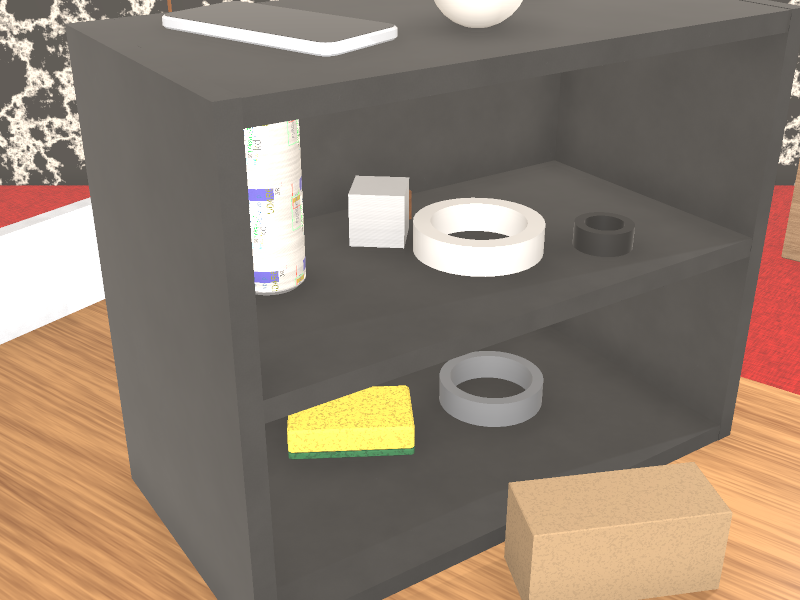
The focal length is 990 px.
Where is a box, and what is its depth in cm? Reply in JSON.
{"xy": [616, 534], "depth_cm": 68.1}
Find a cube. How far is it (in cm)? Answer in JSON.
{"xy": [378, 211], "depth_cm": 77.5}
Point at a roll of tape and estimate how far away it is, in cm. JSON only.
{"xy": [478, 252], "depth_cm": 73.1}
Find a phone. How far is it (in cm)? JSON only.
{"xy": [281, 27], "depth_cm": 62.4}
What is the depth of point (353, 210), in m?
0.78
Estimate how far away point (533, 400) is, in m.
0.89
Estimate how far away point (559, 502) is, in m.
0.70
